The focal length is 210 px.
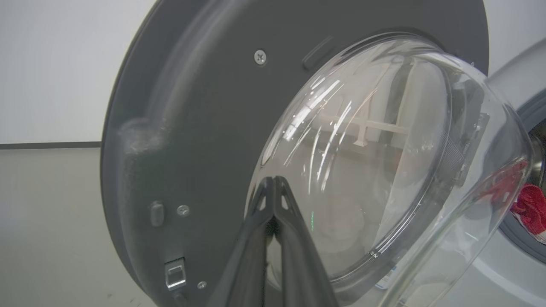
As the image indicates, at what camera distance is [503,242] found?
35.5cm
